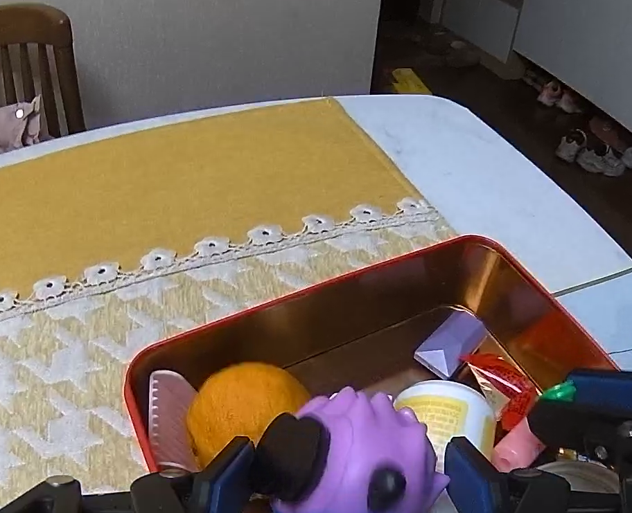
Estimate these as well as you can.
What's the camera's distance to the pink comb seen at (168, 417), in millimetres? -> 185 millimeters
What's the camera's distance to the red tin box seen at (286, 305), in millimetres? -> 215 millimeters
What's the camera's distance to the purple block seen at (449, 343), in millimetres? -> 249 millimeters
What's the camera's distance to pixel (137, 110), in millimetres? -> 1106 millimeters
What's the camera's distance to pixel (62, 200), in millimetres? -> 357 millimeters
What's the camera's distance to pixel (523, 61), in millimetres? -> 2372 millimeters
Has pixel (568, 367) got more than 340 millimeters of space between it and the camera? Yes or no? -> no
